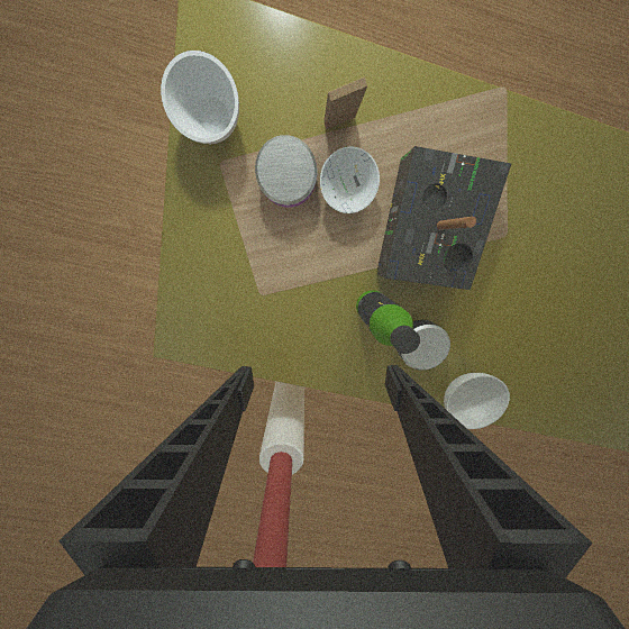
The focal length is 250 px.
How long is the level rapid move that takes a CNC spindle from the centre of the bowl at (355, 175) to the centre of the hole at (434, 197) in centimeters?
11.6 cm
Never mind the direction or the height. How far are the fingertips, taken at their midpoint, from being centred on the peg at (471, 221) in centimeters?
20.6 cm
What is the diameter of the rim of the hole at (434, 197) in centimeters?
3.4 cm
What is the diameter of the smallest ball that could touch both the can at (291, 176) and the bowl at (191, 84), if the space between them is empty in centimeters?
3.8 cm
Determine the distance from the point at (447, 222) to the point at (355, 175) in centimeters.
14.9 cm
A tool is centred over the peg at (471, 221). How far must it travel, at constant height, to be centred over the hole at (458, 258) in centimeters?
5.6 cm
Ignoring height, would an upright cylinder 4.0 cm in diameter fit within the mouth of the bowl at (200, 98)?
yes
